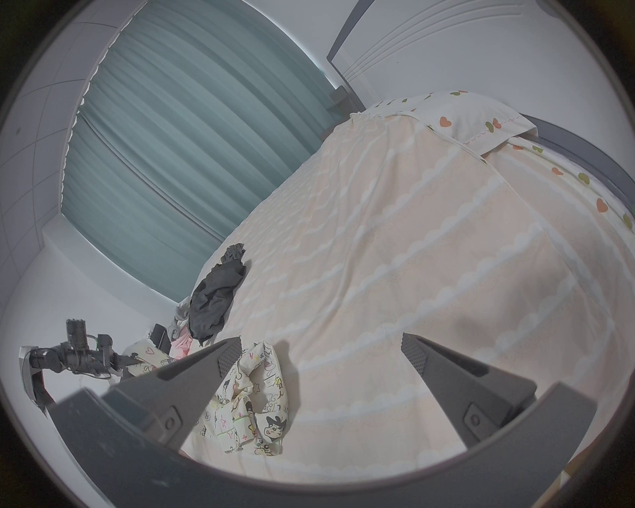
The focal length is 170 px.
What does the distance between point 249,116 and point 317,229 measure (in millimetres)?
1314

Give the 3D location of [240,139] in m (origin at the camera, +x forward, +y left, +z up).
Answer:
(1.166, 0.629, 0.939)

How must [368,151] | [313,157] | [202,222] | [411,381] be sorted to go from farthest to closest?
[202,222] > [313,157] > [368,151] > [411,381]

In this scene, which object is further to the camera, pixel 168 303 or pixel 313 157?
pixel 168 303

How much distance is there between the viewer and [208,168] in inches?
49.44

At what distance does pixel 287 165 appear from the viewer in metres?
1.377

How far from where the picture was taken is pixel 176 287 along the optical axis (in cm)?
201.0

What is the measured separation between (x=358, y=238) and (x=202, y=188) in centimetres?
166.9

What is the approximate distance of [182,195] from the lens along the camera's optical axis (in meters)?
1.331

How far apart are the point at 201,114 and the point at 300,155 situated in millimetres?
919

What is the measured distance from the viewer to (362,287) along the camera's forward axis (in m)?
0.251

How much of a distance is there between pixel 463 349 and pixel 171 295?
122.63 inches

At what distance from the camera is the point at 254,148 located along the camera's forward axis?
4.043 feet

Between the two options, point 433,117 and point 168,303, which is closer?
point 433,117

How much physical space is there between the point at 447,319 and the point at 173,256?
247.7 centimetres

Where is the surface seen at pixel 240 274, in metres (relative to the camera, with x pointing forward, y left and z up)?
(0.602, 0.283, -0.075)

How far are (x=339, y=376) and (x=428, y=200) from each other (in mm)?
275

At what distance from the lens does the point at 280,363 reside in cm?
26.8

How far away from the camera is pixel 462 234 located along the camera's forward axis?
6.82 inches

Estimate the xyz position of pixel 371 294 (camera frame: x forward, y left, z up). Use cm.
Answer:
(23.3, -7.8, -5.7)

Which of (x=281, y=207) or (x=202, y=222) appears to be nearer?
(x=281, y=207)

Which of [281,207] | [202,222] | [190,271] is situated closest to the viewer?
[281,207]

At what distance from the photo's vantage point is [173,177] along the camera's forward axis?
1204mm
